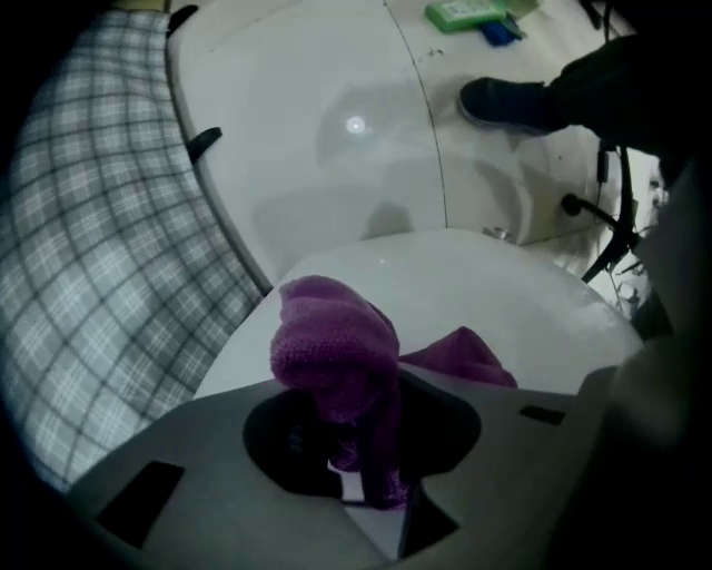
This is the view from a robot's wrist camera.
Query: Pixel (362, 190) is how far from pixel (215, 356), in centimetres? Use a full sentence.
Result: The segment joining pixel (215, 356) and pixel (362, 190) has a length of 46.8 centimetres.
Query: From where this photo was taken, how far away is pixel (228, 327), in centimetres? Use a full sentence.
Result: From the lens, pixel (228, 327) is about 30.9 centimetres away.
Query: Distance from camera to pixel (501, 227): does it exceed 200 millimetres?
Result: yes
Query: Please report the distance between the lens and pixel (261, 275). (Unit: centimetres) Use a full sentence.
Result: The range from the camera to pixel (261, 275) is 47.1 centimetres.
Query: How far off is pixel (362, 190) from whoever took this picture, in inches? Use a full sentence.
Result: From where the picture was taken, pixel (362, 190) is about 13.9 inches away.
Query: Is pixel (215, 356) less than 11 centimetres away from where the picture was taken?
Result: no
